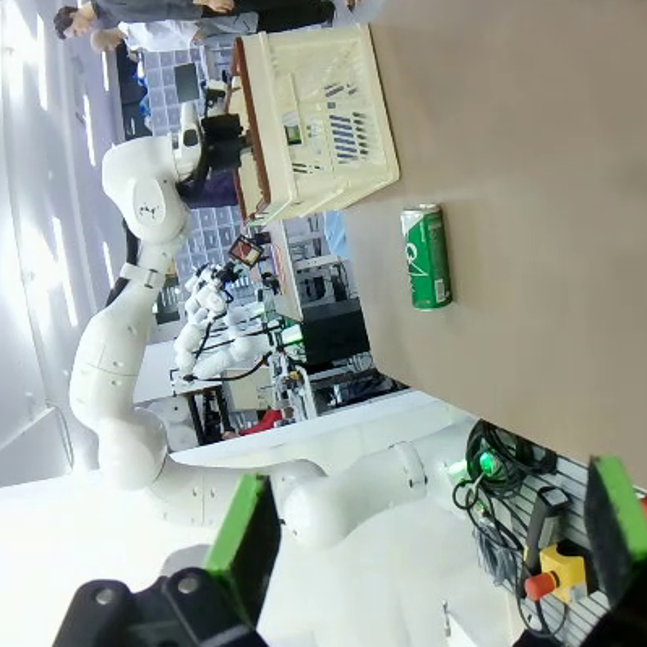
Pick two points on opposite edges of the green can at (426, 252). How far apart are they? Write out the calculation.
True size ≈ 13.3 cm
Endpoints: (420, 205), (434, 309)
Size in the image = √((434 − 420)² + (309 − 205)²) = 105 px
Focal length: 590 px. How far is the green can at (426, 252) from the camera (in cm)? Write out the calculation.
Depth = focal length × true size ÷ size in the image = 590 × 13.3 ÷ 105 = 74.7 cm
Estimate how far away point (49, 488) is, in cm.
162.3
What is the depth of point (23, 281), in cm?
349.7
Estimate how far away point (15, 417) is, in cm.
283.1
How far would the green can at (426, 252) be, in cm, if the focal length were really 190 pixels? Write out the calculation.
Depth = focal length × true size ÷ size in the image = 190 × 13.3 ÷ 105 = 24.1 cm
